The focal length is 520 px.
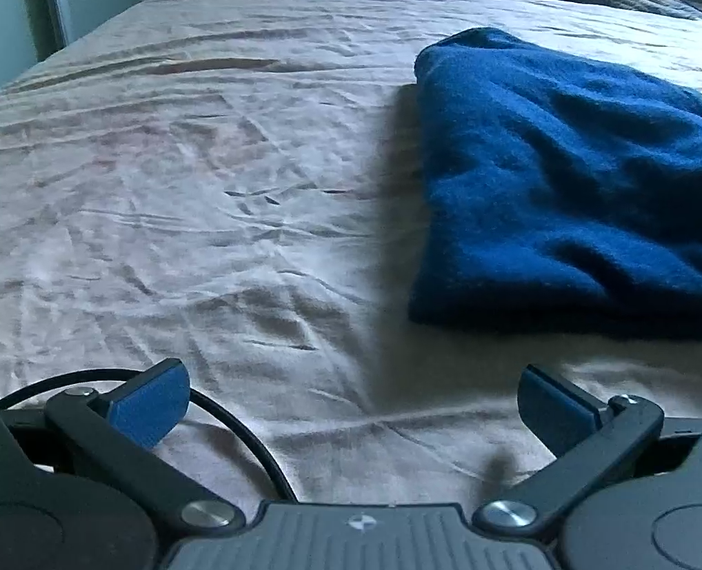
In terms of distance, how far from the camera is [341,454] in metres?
0.152

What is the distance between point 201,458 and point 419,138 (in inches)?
8.96

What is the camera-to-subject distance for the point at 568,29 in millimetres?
520

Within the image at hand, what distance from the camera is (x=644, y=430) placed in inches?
3.22

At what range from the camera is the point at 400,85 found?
36.7 cm

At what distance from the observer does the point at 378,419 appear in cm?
16.1

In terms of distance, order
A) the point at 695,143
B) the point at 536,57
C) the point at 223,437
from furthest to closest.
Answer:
the point at 536,57, the point at 695,143, the point at 223,437

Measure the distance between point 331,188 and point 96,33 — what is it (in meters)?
0.528

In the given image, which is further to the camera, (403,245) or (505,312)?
(403,245)

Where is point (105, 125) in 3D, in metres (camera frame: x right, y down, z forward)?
(-0.179, -0.112, 0.327)

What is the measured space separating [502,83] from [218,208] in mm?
163

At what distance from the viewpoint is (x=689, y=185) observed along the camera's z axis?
195mm

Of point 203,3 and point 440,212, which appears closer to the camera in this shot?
point 440,212

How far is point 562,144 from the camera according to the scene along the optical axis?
22.0 centimetres

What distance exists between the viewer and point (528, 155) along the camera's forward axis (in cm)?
21.5

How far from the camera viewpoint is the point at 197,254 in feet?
0.732

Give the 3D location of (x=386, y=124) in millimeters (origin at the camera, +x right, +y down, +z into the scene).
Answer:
(23, -103, 317)

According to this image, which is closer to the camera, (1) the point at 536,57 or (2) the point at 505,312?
(2) the point at 505,312

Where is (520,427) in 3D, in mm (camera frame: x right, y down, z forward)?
(55, 47, 155)

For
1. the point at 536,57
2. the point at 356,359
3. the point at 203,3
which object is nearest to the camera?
the point at 356,359

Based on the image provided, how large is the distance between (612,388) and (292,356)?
11.5 cm

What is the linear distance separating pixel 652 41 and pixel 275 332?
2.019 feet

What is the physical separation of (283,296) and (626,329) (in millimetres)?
137
